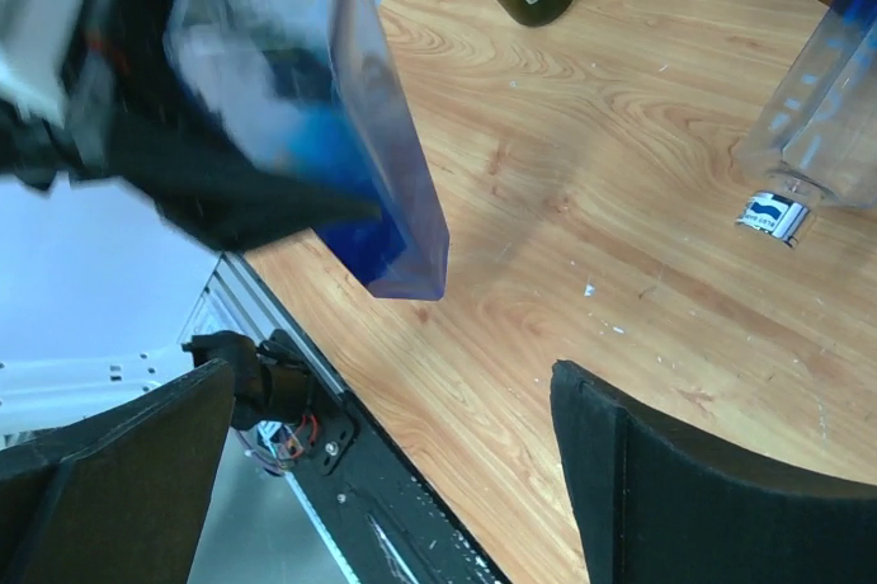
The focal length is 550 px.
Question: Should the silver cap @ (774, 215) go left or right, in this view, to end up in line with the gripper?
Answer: left

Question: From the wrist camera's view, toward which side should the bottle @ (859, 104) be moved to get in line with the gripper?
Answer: left

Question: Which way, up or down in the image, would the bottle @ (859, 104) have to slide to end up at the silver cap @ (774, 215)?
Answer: down

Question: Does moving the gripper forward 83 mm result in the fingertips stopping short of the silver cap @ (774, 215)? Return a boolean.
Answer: true

